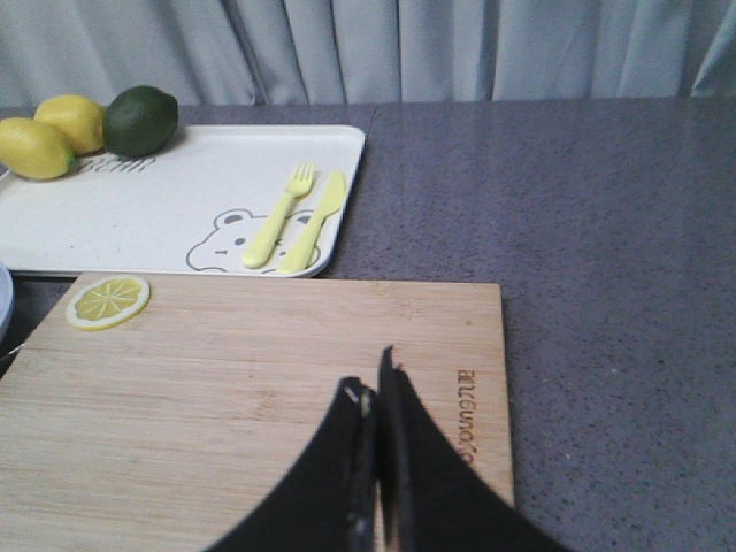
The z-distance from the camera to the point at (x=278, y=382) is 0.35m.
As the crow flies, the point at (x=581, y=177) to the point at (x=186, y=125) is 0.44m.
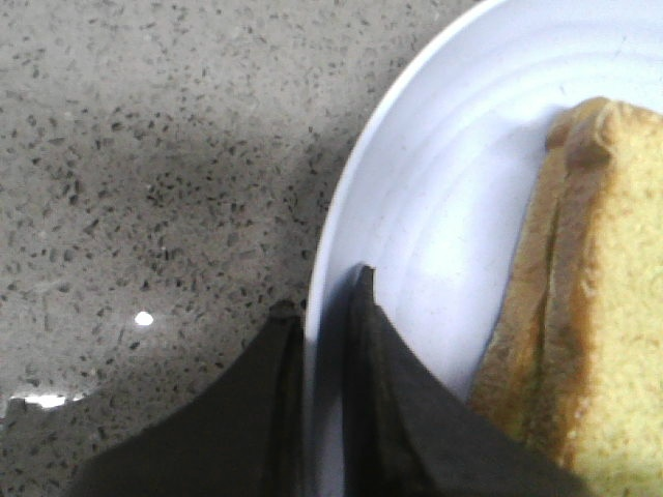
The z-distance from the camera to the point at (x=280, y=41) is 0.15m.
As the crow flies, the point at (x=642, y=405) to the point at (x=588, y=104) is 0.08m.
